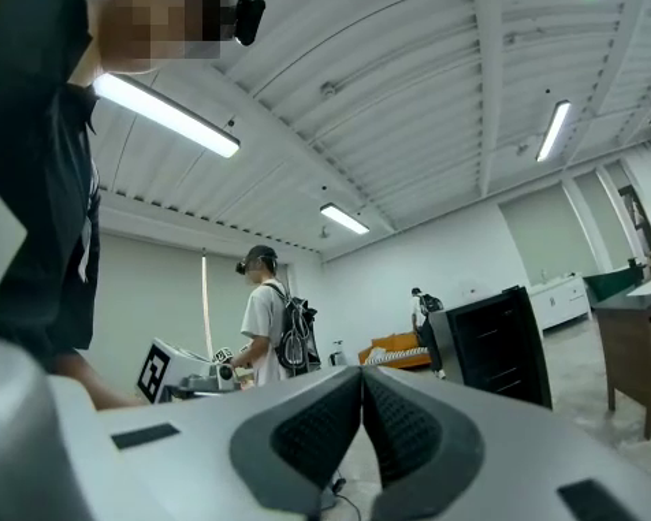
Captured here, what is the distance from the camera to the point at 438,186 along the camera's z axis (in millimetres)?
2999

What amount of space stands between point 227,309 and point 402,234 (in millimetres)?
3486

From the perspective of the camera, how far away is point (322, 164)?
7.116 ft

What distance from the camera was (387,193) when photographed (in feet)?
9.97

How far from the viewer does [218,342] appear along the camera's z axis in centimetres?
280.9

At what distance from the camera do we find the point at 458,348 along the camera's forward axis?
0.73 metres

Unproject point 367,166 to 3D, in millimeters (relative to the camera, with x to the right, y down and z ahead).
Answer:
(494, -1187, 2422)

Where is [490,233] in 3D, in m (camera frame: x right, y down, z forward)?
(2.995, -0.534, 3.051)

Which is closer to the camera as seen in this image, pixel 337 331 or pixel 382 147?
pixel 382 147

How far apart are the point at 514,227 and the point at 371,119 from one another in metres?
3.27

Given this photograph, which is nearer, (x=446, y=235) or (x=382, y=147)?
(x=382, y=147)

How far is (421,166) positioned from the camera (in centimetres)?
250.4

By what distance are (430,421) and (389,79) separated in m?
2.12

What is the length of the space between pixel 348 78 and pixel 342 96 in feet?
0.55

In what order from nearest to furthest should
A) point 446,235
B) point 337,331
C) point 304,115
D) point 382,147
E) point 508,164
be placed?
point 304,115 < point 382,147 < point 508,164 < point 446,235 < point 337,331

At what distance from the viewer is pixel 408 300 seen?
12.176ft

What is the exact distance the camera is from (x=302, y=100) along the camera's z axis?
5.018 ft

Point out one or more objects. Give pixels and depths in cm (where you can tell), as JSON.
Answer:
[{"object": "backpack", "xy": [294, 335]}, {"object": "fridge", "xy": [495, 343], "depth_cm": 77.5}]
